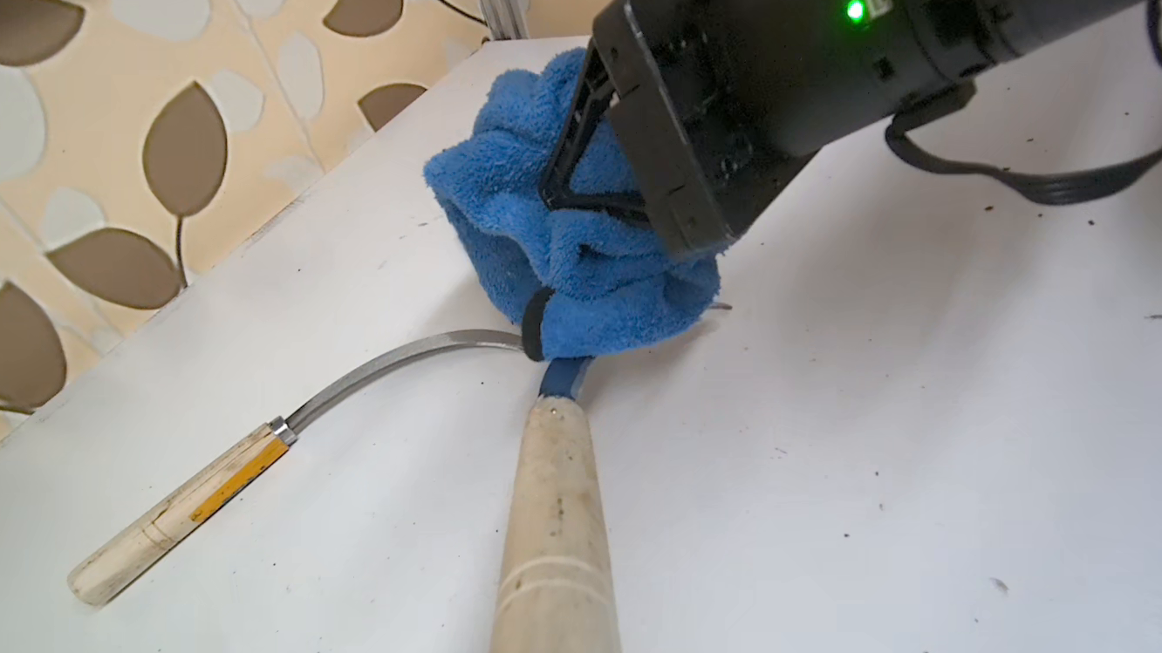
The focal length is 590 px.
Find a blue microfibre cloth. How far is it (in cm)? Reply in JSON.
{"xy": [630, 298], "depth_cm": 25.9}
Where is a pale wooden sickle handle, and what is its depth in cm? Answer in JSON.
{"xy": [135, 548], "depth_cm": 33.4}
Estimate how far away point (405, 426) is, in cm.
34.5
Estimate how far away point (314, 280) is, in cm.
49.5
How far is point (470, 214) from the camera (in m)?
0.276
